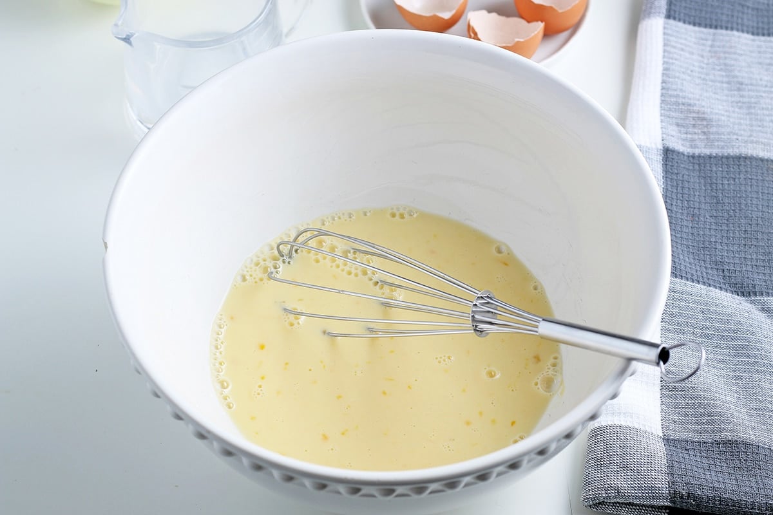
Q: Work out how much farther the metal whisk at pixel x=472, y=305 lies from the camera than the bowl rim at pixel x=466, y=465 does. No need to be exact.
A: ~8 centimetres.
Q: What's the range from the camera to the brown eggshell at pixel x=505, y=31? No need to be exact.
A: ~78 centimetres.
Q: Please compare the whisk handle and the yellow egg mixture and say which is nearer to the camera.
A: The whisk handle.
